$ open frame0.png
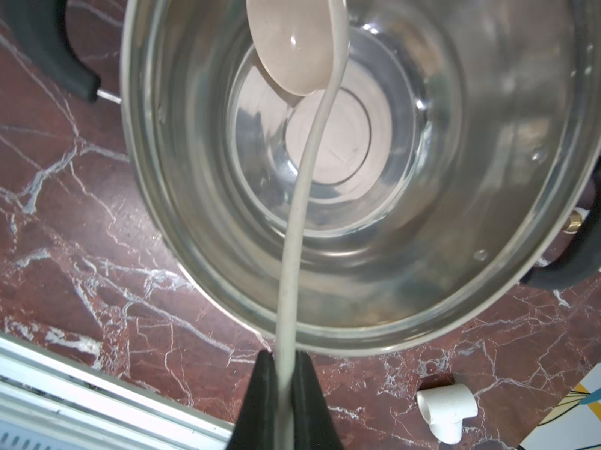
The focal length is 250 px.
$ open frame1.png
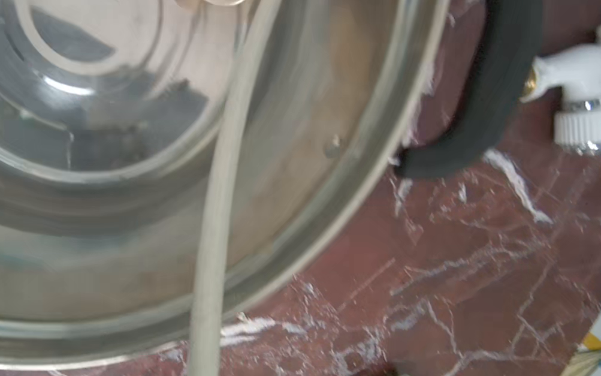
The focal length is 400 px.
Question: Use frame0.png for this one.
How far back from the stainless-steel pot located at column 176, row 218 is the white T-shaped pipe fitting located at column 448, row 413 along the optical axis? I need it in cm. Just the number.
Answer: 19.6

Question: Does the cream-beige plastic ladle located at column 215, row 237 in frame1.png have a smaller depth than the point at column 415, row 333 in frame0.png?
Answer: yes

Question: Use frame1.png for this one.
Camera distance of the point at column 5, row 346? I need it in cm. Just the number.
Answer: 12.1

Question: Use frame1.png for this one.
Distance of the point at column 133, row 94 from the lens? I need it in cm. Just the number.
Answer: 22.6

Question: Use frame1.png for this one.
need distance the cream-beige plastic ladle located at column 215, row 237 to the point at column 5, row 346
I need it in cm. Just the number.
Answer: 9.5

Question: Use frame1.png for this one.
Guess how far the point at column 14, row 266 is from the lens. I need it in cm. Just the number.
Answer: 14.9

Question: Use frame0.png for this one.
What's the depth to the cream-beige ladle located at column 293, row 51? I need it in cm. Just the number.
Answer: 18.3

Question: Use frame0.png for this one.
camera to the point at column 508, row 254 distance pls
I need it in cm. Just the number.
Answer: 18.0

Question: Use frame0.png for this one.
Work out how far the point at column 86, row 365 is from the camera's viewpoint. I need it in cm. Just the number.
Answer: 26.4

